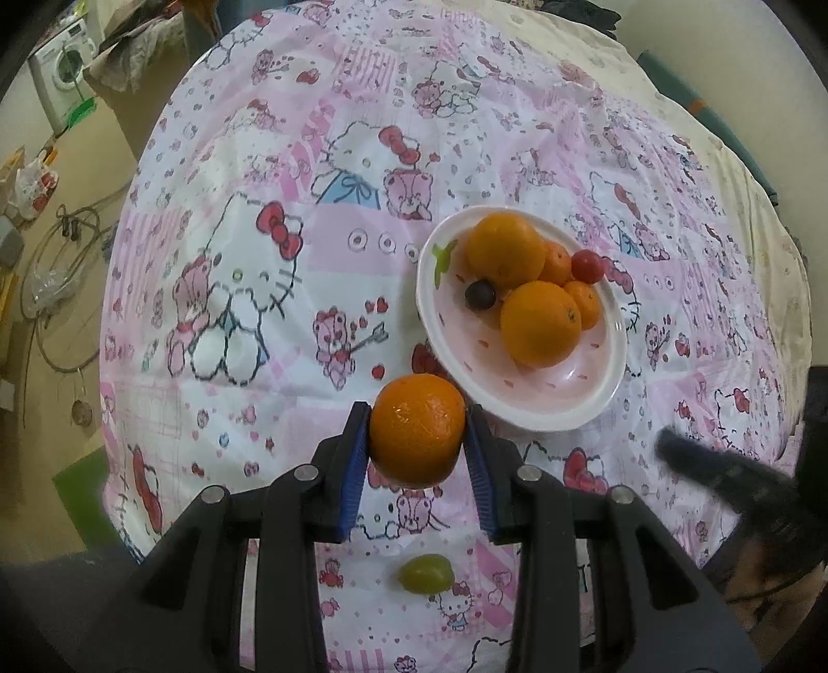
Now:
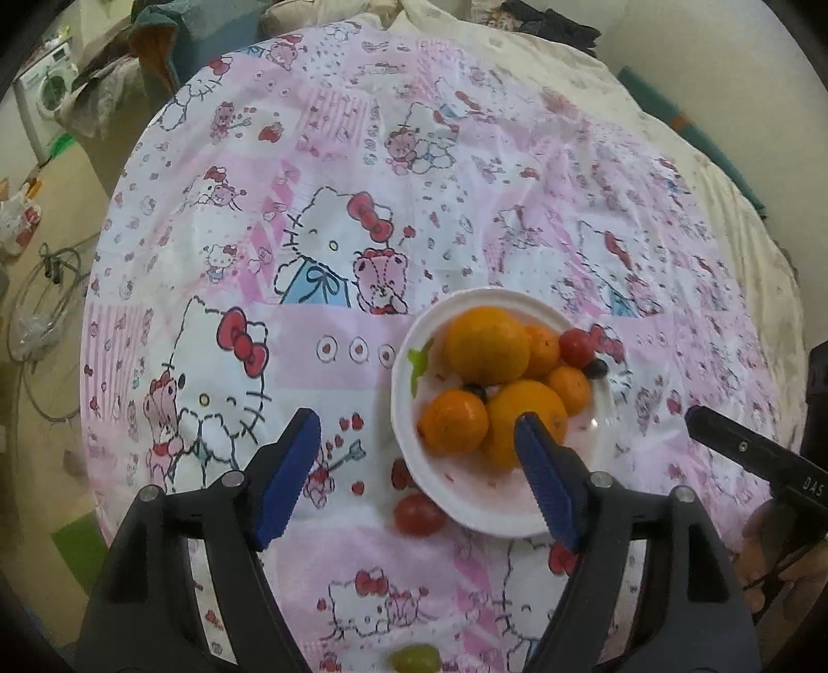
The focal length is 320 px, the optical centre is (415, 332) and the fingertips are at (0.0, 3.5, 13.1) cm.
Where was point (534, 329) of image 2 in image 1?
[548, 241]
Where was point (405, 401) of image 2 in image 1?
[429, 289]
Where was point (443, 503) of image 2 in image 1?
[466, 387]
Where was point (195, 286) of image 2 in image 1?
[238, 184]
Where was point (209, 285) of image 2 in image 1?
[252, 183]
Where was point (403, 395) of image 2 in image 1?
[427, 282]
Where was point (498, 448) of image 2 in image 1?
[515, 342]
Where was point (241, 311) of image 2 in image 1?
[280, 205]
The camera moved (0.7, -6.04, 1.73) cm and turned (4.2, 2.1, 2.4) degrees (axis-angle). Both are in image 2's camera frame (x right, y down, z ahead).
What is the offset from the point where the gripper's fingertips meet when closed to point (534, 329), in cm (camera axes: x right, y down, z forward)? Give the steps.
In image 1: (548, 241)
Lens distortion: too large to triangulate
Depth by eye ~ 24.6 cm
Right of the camera ~ 9.6 cm
Down from the camera ~ -0.2 cm
Offset = (right, down, depth) - fingertips = (9.6, -0.2, 24.6) - (0.0, 3.5, 13.1) = (9.6, -3.7, 11.5) cm
Would the fingertips close on that exact spot? no
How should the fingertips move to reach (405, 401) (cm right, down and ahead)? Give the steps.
In image 1: (429, 289)
Lens distortion: small
With the camera's turn undone = (429, 289) rotated by (-4.2, -2.1, -2.4) degrees = (416, 312)
Shift in y = 312 - 401 = -89 px
Pixels from centre = 312 - 332 = -20 px
Depth = (focal length * move down - pixels from centre * move ahead) / shift = (320 * (-6.04) - (-20) * 1.73) / (-89) = (-1932.8 - (-34.6)) / (-89) = -1898.2 / (-89) = 21.3 cm
Right of the camera = (x - centre x) * depth / focal length = (405 - 415) * 21.3 / 320 = -0.7 cm
Down from the camera = (y - centre y) * depth / focal length = (401 - 332) * 21.3 / 320 = 4.6 cm
Offset = (right, down, depth) - fingertips = (-0.7, 4.6, 21.3) - (0.0, 3.5, 13.1) = (-0.7, 1.1, 8.2) cm
Would the fingertips close on that exact spot? no
